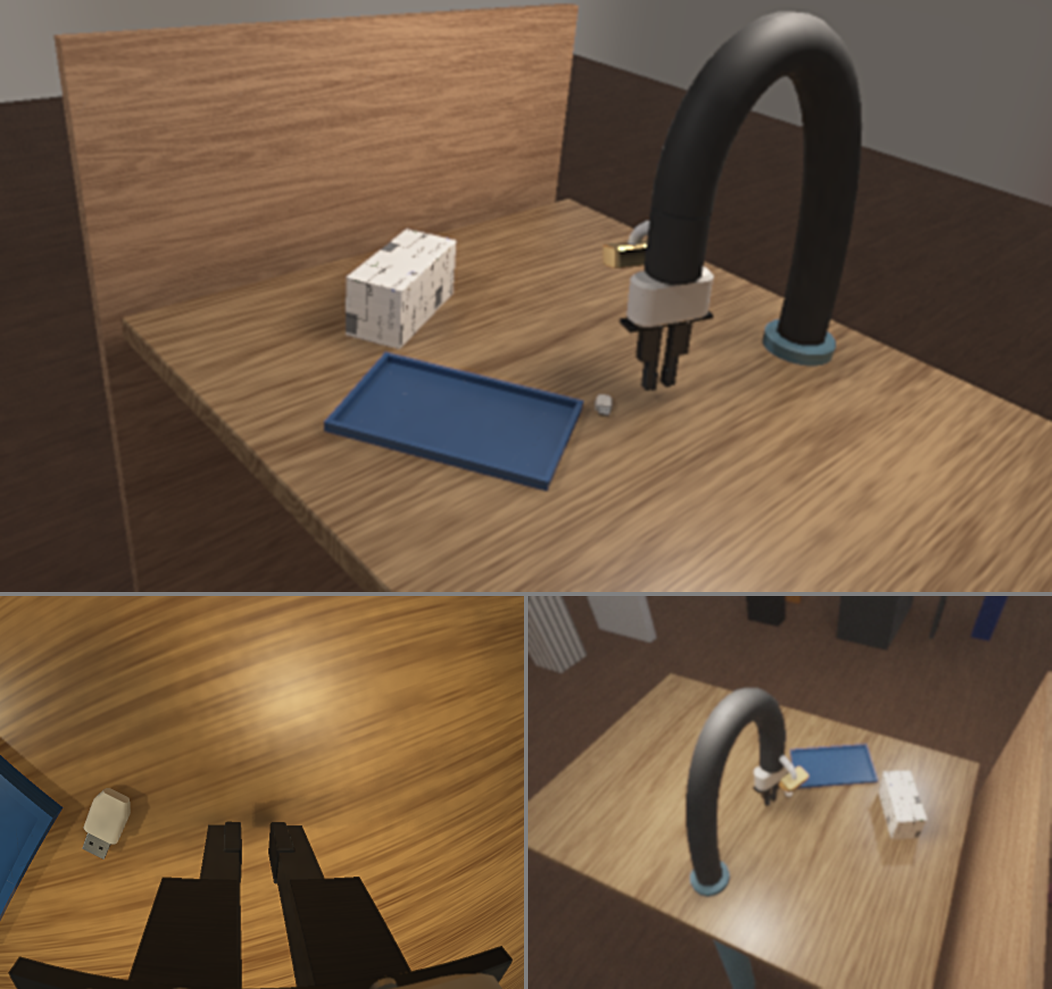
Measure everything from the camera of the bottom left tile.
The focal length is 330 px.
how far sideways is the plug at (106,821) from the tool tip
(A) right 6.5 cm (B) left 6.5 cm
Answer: (B) left 6.5 cm
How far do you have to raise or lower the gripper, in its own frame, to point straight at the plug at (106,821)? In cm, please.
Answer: up 0.3 cm
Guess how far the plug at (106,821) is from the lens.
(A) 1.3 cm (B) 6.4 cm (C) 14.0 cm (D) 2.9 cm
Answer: (C) 14.0 cm
